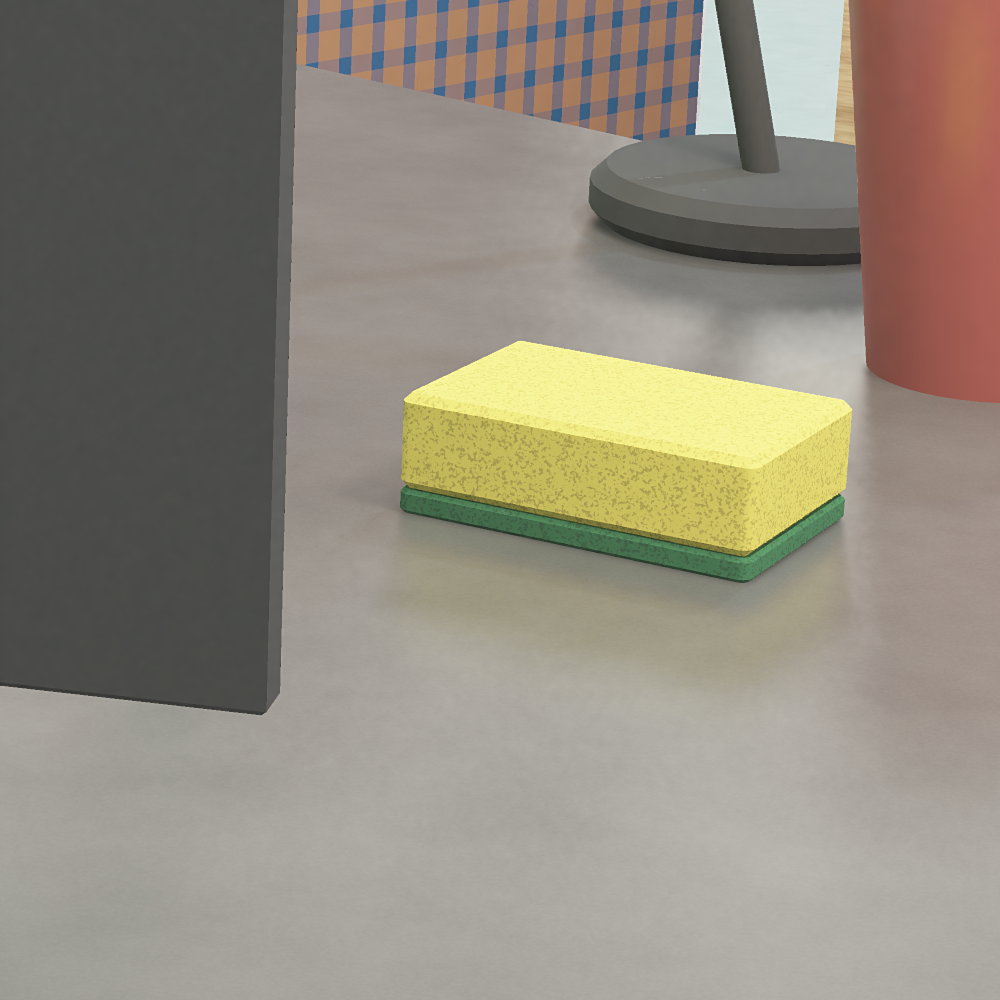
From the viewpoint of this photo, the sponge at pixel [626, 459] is 792 millimetres away.
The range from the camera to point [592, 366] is 844 millimetres.
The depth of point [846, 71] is 2055 millimetres.
